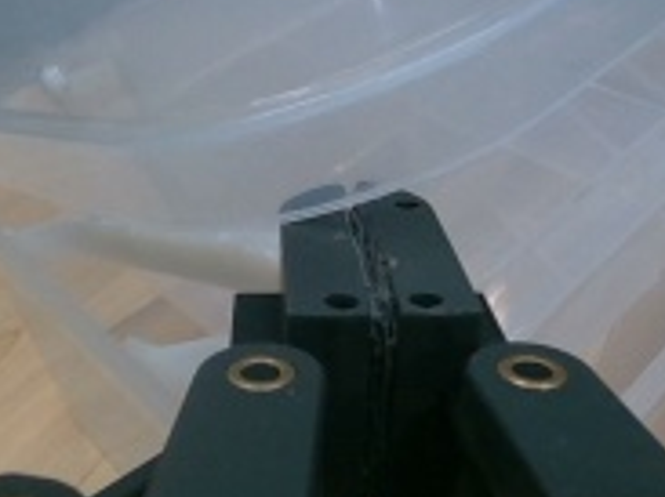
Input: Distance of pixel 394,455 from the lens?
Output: 8.8 cm
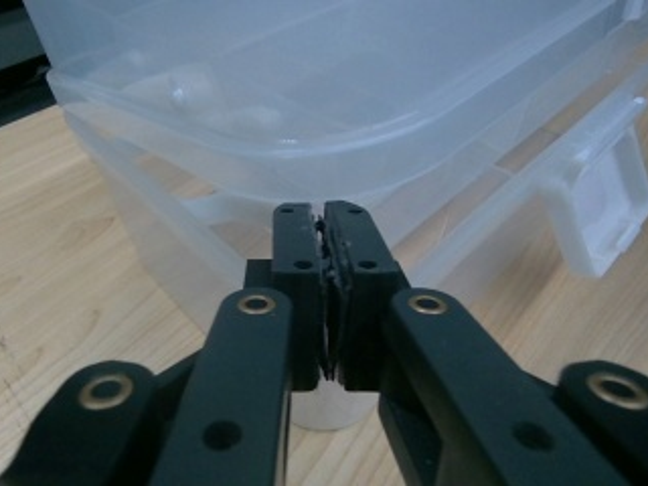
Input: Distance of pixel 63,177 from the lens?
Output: 31.5 cm
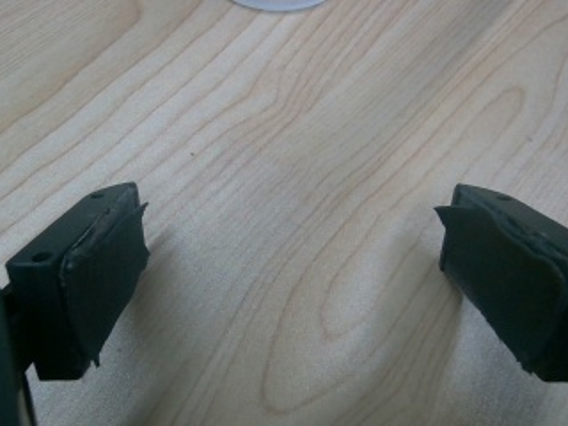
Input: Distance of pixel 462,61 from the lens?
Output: 13.5 cm
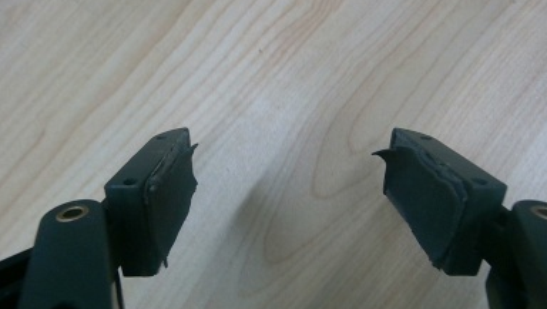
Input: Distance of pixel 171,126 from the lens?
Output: 13.9 cm
